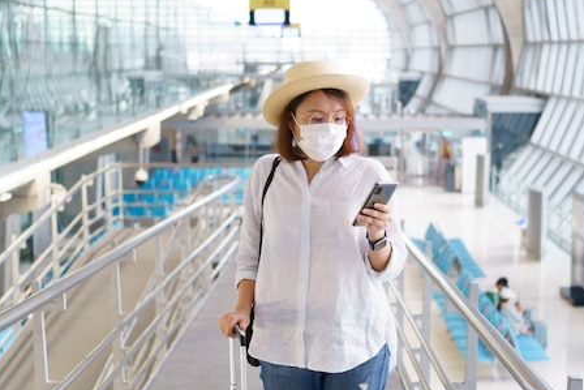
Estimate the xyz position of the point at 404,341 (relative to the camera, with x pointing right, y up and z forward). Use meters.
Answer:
(0.63, -0.82, 5.20)

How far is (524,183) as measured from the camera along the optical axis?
26.4 meters

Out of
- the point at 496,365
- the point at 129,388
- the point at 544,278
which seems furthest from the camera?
the point at 544,278

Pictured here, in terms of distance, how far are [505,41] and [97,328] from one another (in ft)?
98.5

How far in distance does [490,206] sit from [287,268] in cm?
2444

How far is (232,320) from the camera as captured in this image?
9.98 ft

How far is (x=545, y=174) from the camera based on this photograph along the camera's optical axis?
25.8 metres

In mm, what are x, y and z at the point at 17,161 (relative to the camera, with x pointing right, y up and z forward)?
(-2370, 292, 8224)

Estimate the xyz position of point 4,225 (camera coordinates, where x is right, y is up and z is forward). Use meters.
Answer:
(-5.83, -0.61, 19.29)

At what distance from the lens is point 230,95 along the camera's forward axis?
3598 centimetres

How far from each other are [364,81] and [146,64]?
13154mm

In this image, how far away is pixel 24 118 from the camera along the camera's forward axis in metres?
8.36

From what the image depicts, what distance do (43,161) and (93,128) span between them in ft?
8.15

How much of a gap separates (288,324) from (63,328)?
18.5ft

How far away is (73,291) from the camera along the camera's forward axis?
30.3 ft

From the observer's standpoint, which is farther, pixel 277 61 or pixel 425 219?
pixel 277 61

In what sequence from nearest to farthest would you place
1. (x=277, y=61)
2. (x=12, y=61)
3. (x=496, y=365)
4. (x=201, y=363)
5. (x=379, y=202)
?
(x=379, y=202) < (x=201, y=363) < (x=12, y=61) < (x=496, y=365) < (x=277, y=61)

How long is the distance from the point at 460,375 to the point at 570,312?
13.5 feet

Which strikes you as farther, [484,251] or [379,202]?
[484,251]

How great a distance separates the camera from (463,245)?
19.0 meters

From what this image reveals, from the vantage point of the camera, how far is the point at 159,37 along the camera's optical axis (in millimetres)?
17682

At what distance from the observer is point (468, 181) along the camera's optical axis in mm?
29500

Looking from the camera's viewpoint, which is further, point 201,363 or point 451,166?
point 451,166
